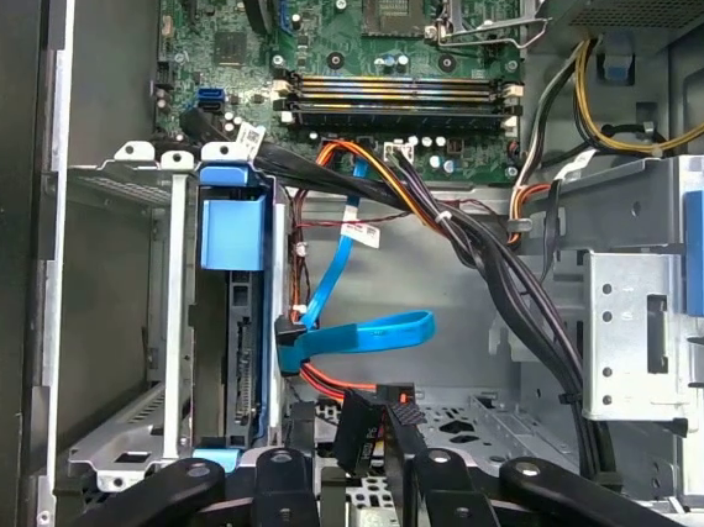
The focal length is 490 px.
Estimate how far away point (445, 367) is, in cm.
33.8
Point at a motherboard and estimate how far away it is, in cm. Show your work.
Location: (297, 33)
Edges: (158, 59), (521, 59)
Size in pixels = 521 - 158 = 363 px
Real size ≈ 24.4 cm
Depth = focal length × real size / size in pixels = 490 × 24.4 / 363 = 32.9 cm
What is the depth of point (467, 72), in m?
0.327
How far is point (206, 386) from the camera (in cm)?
18.6
